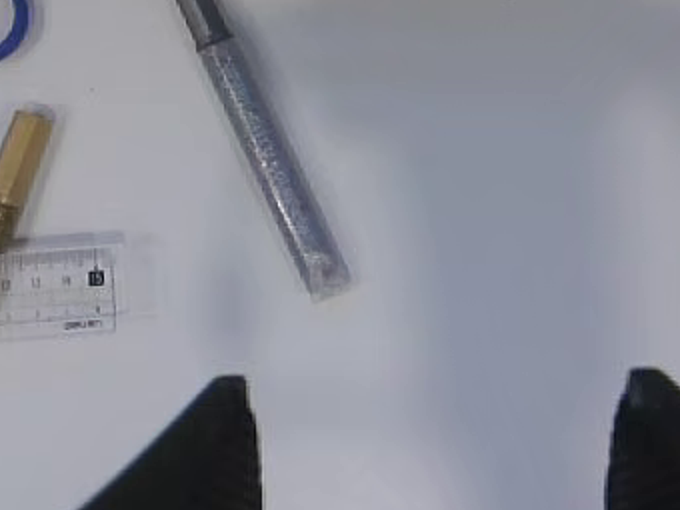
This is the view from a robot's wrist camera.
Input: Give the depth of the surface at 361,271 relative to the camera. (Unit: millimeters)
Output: 354 millimeters
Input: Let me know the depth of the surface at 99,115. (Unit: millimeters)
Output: 360 millimeters
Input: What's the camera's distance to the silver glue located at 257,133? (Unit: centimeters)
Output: 34.5 centimeters
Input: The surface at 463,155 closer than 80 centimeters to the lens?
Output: yes
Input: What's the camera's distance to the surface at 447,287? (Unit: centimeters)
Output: 35.2 centimeters
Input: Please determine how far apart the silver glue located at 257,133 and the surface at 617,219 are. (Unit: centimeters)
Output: 13.2 centimeters
